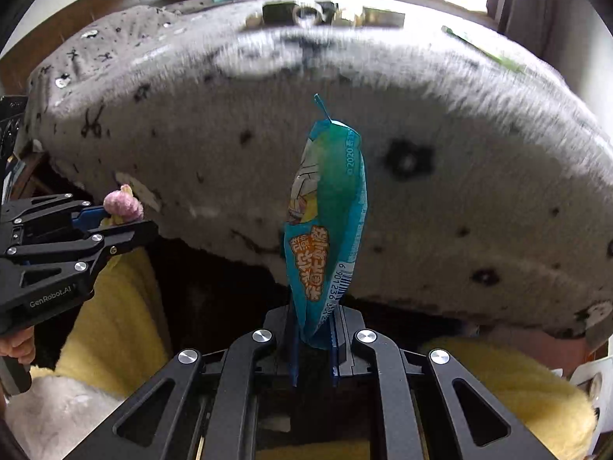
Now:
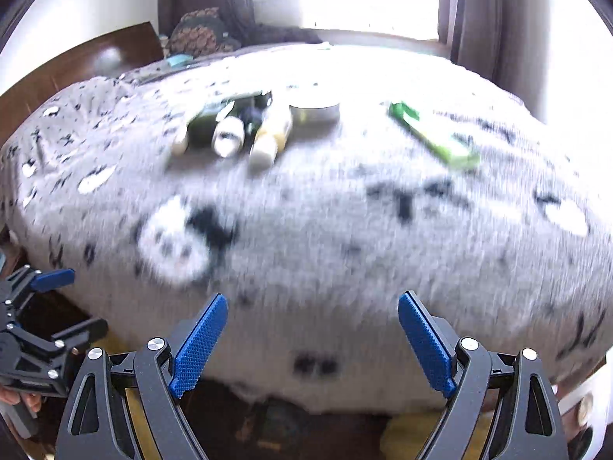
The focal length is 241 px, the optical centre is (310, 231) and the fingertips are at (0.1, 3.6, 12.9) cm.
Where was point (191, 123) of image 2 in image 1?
[267, 5]
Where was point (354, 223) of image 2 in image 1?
[435, 58]
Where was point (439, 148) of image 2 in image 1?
[493, 56]
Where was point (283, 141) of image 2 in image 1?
[360, 21]
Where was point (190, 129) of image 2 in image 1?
[266, 10]
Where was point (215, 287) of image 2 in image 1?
[309, 71]
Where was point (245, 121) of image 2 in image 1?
[321, 8]
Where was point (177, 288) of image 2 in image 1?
[264, 76]
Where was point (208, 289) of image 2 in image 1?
[301, 73]
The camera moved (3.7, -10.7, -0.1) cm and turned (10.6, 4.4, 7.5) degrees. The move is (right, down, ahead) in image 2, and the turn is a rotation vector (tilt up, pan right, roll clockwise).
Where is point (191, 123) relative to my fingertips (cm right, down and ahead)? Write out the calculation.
Same point in image 1: (267, 5)
Lens distortion: too large to triangulate
Depth ≈ 23.7 cm
Right of the camera ≈ -14.0 cm
Down from the camera ≈ -12.8 cm
Offset = (right, down, depth) - fingertips = (-14.0, -12.8, 23.7) - (0.1, 3.6, 12.9) = (-14.1, -16.4, 10.8) cm
Between the fingers? no
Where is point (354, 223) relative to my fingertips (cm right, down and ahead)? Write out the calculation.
Same point in image 1: (435, 58)
Lens distortion: too large to triangulate
Depth ≈ 15.4 cm
Right of the camera = (x - centre x) · depth / focal length = (354 - 310) · 15.4 / 241 = 2.8 cm
Down from the camera = (y - centre y) · depth / focal length = (223 - 231) · 15.4 / 241 = -0.5 cm
Offset = (right, down, depth) - fingertips = (2.8, -0.5, 15.4) - (0.1, 3.6, 12.9) = (2.7, -4.1, 2.5) cm
Between the fingers? no
